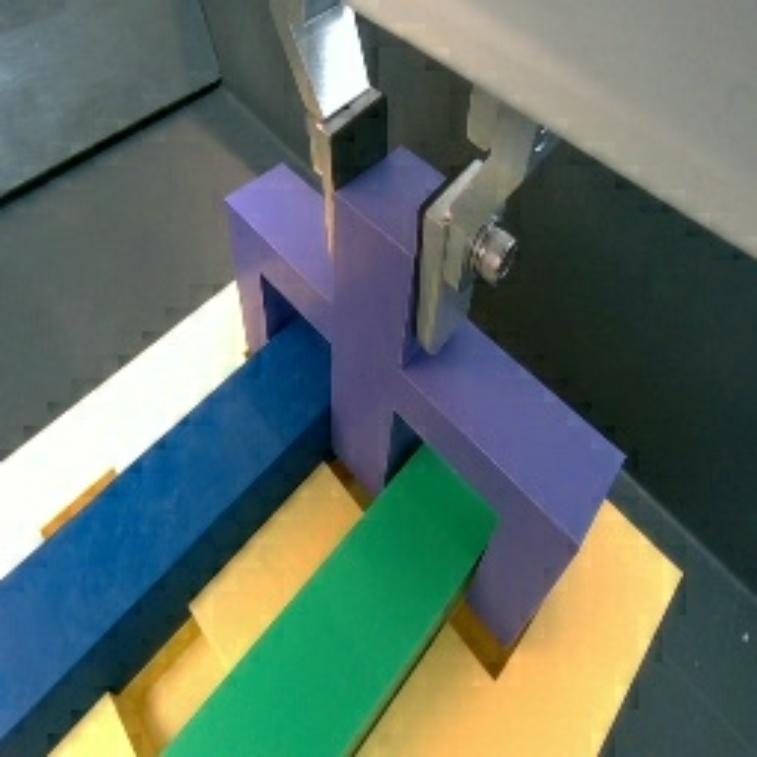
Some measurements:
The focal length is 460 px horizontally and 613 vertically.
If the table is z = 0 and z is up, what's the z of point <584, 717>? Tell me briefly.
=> It's 2.1 in up.
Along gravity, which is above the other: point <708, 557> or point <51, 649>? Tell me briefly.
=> Point <51, 649> is higher.
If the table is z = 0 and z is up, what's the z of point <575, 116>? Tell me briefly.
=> It's 7.9 in up.
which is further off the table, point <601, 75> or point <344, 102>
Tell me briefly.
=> It's point <601, 75>.
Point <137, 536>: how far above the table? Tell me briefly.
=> Its height is 3.2 in.
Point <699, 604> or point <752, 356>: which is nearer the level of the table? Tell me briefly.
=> It's point <699, 604>.
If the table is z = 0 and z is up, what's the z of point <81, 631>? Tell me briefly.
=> Its height is 3.2 in.
